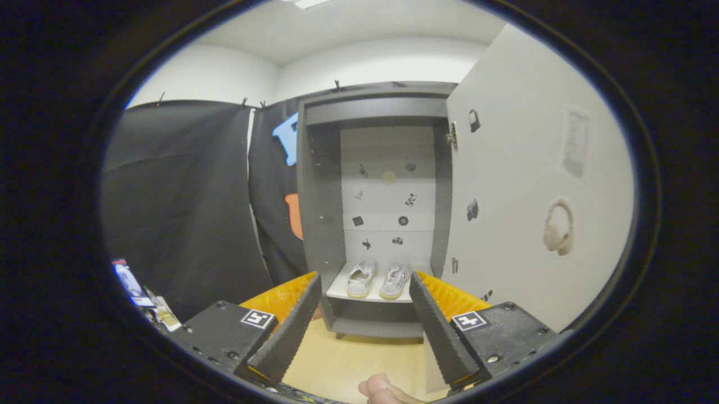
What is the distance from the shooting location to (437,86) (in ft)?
2.509

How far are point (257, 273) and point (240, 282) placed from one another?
0.165 meters

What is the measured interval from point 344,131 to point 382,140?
0.160 meters

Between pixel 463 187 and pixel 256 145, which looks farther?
pixel 256 145

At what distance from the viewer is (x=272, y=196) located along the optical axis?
1.023 metres

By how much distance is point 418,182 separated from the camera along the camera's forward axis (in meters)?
0.652

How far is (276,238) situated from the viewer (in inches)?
41.08

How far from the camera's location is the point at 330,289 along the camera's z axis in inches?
21.23

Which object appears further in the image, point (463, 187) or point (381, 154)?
point (381, 154)

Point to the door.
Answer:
(517, 184)

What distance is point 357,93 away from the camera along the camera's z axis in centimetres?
37.8

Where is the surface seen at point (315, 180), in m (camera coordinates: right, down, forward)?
(-0.140, -0.093, 0.509)

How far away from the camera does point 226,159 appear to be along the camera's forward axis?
91.0 centimetres

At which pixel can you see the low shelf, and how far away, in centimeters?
[337,289], 54.1 centimeters

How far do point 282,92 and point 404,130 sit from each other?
116.9cm

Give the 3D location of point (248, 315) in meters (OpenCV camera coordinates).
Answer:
(-0.062, 0.065, 0.067)

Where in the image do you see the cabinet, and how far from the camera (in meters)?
[320, 184], 0.534 meters

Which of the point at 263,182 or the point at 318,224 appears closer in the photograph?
the point at 318,224

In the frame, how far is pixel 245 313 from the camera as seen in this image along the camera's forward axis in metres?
0.067

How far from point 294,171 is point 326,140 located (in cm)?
49.4
